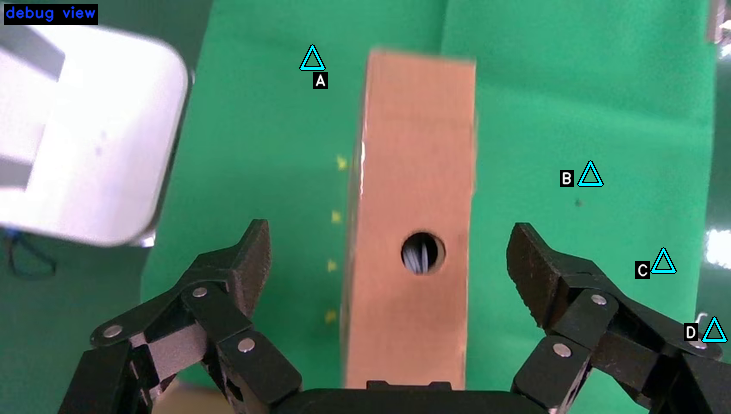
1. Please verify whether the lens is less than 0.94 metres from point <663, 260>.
Yes
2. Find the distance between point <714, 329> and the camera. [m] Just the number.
0.387
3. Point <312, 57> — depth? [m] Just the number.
0.422
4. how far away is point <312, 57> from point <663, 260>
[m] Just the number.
0.438
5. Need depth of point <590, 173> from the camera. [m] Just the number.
0.403
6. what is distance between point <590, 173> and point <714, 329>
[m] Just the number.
0.202
